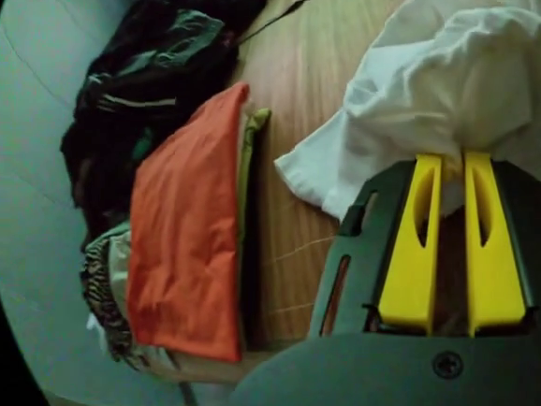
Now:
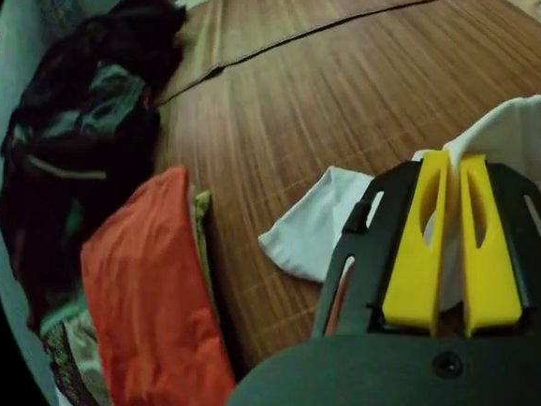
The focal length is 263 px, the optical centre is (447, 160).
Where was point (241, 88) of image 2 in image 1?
[317, 16]
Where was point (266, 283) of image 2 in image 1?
[301, 200]
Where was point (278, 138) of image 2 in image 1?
[346, 53]
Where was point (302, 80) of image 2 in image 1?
[379, 1]
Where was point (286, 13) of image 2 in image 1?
out of view
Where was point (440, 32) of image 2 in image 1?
out of view
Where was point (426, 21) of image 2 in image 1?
out of view
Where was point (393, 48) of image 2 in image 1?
out of view
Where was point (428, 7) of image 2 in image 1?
out of view
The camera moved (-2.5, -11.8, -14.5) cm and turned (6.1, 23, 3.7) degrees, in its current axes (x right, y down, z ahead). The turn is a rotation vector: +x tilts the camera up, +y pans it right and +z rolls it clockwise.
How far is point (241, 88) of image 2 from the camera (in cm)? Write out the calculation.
In image 1: (317, 16)
Lens distortion: too large to triangulate
Estimated depth ≈ 65.3 cm
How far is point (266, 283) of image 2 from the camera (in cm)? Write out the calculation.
In image 1: (301, 200)
Lens distortion: too large to triangulate
Estimated depth ≈ 41.5 cm
